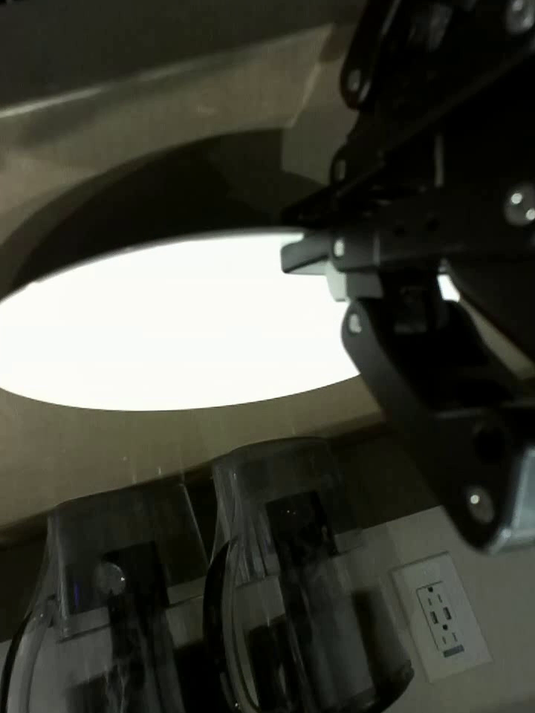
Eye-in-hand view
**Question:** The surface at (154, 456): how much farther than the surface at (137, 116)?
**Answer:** About 34.8 cm

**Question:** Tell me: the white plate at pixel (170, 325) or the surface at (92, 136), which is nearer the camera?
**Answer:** The surface at (92, 136)

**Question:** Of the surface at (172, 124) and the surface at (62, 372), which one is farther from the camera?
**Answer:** The surface at (62, 372)

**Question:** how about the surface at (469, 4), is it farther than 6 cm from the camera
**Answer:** Yes

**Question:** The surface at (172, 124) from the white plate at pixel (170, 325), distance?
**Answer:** About 9.7 cm

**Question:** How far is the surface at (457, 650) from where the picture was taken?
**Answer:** About 64.7 cm

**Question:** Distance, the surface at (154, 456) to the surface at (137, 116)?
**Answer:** About 38.7 cm

